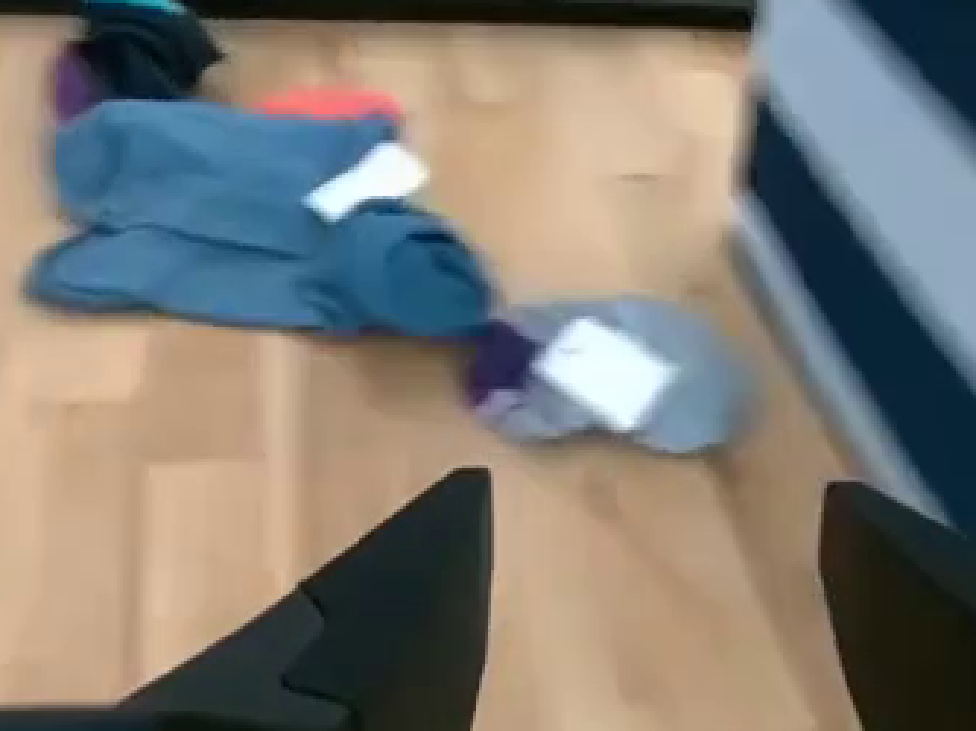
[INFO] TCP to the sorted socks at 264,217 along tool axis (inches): 13.4
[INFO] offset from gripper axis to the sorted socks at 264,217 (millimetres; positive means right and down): -156, 40
